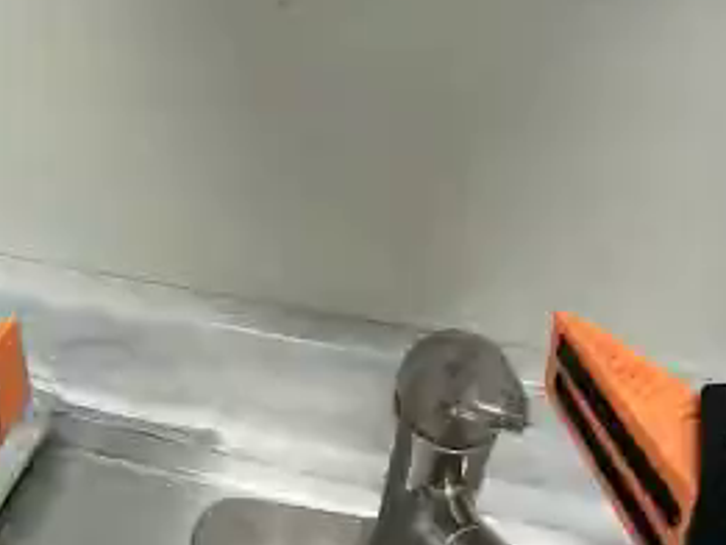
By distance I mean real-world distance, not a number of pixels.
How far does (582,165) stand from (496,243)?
0.213 ft

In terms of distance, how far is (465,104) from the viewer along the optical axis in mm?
328

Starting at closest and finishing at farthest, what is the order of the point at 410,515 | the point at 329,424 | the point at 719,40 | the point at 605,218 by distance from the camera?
the point at 719,40 < the point at 410,515 < the point at 605,218 < the point at 329,424

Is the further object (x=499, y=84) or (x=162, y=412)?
(x=162, y=412)

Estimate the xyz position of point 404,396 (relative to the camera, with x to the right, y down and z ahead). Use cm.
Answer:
(1.7, 5.2, 30.3)

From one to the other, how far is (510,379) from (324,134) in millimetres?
152

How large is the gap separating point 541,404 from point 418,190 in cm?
15.5

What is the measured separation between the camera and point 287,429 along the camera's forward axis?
0.472 metres

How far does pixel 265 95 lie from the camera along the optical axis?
1.111 ft

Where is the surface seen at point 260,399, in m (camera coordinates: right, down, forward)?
(-0.071, 0.084, 0.460)

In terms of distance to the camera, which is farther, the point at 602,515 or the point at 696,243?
the point at 602,515

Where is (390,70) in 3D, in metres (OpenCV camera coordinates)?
(0.013, -0.099, 0.321)

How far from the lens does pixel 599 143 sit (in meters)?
0.333

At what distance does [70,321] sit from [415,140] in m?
0.269

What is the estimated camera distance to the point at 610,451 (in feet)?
0.528

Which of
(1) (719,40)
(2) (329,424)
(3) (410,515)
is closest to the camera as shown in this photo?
(1) (719,40)

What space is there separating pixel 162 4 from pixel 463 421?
0.241 meters

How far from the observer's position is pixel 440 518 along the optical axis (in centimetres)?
31.0

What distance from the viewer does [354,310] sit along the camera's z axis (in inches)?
17.12

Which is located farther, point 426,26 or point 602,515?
point 602,515

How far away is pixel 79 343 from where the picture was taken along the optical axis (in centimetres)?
45.5

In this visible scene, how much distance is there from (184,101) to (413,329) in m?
0.201

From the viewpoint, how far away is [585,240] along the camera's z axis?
14.68 inches
